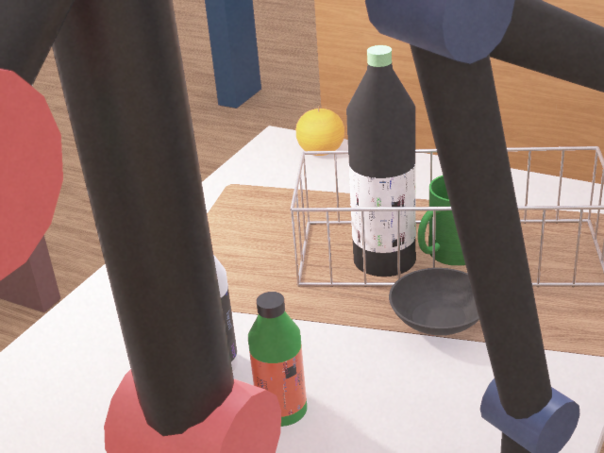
Query: The surface at [426, 176] is how far from the camera? I need it in inches. Digits only.
Result: 57.7
Query: Say which is nearer to the lens: the bottle at [278, 357] or the surface at [177, 431].
Result: surface at [177, 431]
Query: Checking: how far is the bowl at [435, 301] from my camera right now? I need it in inches. Digits only.
Result: 46.2
Query: Measure how much further back the surface at [333, 104] is relative to the surface at [310, 335]. I need it in inches. Digits only.
Result: 27.8
Query: Given 70 in, is the surface at [313, 433] nearer the camera than that? (yes/no)
Result: Yes
Query: Find the distance between the surface at [383, 196] and the camera. I need it in inches. Digits only.
Result: 46.0
Query: Given 20 in, is the surface at [530, 318] nearer the camera than that? (yes/no)
Result: No
